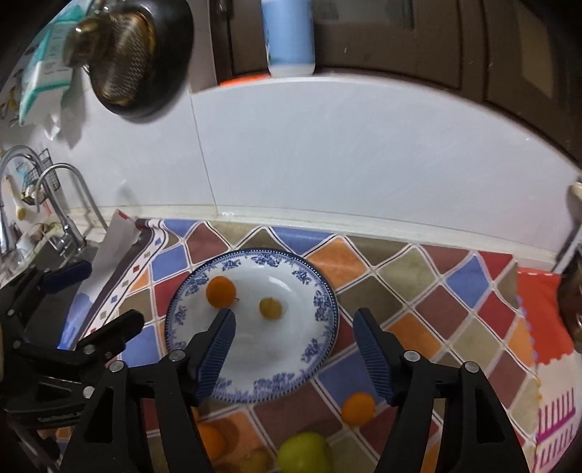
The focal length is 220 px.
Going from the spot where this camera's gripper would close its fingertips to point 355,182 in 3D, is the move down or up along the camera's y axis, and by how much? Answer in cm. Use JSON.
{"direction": "up", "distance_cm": 12.5}

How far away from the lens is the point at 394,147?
0.229m

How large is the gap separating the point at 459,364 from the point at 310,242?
265 millimetres

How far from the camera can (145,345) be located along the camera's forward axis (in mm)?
232

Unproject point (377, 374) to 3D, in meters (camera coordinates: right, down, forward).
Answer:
(0.034, 0.050, 0.076)

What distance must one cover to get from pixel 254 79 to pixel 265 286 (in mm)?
277

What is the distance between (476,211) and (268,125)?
0.317m

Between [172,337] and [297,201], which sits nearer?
[172,337]

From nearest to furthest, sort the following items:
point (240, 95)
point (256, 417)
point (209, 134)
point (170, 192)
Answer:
point (256, 417)
point (240, 95)
point (209, 134)
point (170, 192)

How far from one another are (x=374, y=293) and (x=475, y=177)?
0.218 m

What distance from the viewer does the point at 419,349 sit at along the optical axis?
0.217m

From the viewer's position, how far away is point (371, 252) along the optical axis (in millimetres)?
299

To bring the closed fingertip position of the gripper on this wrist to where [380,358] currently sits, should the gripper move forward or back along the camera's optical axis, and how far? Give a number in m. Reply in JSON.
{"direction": "back", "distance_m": 0.052}

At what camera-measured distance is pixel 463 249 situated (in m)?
0.272

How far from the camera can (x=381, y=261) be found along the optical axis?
299mm

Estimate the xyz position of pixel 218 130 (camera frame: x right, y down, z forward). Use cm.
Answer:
(-10.2, -16.1, 25.9)

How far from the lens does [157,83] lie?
0.187 meters

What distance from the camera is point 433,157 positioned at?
22.1 centimetres

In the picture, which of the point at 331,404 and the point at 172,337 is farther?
the point at 172,337

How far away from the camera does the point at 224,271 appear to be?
0.314 metres

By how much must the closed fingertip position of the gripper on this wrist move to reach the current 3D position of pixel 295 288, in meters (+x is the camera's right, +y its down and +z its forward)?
(0.001, 0.014, 0.161)

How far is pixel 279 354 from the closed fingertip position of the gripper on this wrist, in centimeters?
12.6

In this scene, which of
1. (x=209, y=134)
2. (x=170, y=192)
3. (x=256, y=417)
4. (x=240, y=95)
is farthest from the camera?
(x=170, y=192)

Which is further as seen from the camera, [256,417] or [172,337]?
[172,337]

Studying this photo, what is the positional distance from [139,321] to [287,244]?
0.774 ft

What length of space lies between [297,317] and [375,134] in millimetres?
237

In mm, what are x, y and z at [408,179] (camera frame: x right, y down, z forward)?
(146, -91, 252)
